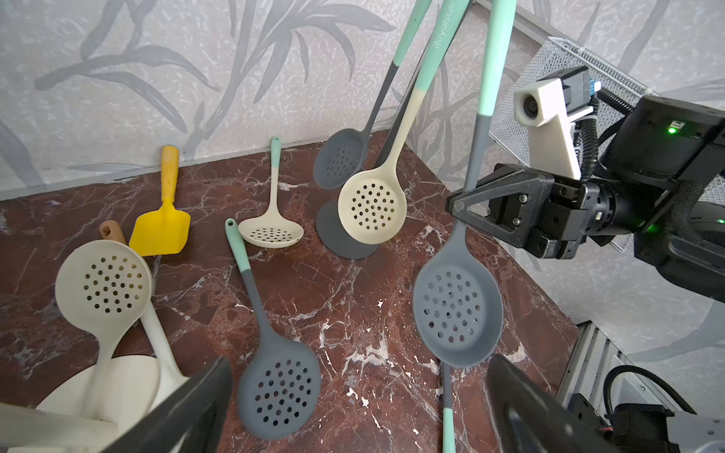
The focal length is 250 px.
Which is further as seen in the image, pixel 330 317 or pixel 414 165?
pixel 414 165

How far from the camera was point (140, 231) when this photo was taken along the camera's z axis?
0.363 meters

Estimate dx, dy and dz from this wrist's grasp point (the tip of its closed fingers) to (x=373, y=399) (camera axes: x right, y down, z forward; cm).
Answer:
(1.8, 18.3, 26.9)

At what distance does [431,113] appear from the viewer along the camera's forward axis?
0.771 m

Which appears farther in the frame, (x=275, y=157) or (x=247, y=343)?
(x=275, y=157)

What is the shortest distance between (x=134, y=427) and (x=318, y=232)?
42.6 centimetres

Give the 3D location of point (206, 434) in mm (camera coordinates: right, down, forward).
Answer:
(-50, 63, 82)

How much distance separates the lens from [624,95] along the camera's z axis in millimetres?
451

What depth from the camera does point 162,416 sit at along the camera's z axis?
67 mm

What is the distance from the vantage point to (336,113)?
0.671m

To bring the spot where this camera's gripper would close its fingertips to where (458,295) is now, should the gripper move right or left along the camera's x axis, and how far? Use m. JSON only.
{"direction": "right", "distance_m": 0.102}

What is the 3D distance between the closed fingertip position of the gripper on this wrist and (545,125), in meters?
0.251

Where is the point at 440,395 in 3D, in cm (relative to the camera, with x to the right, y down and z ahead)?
(12.4, 25.0, 40.0)

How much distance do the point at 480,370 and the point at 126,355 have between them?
0.519 m

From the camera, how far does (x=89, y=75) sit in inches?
13.35

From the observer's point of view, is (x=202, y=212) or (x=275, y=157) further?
(x=275, y=157)

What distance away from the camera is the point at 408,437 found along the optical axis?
0.353 meters

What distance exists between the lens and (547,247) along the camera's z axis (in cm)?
22.6

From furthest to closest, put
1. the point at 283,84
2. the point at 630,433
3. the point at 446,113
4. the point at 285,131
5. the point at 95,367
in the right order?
the point at 446,113, the point at 285,131, the point at 283,84, the point at 630,433, the point at 95,367

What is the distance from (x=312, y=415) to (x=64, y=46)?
0.527 meters

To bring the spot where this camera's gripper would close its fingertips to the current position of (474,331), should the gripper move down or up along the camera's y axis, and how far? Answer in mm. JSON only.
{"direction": "down", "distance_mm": 52}

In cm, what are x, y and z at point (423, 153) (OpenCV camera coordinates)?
(20.5, -21.9, 83.4)

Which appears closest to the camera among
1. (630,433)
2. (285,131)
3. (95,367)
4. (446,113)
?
(95,367)

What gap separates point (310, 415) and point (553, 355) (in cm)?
50.3

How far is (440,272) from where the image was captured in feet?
0.874

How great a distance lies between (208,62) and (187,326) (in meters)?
0.382

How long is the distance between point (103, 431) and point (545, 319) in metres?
0.743
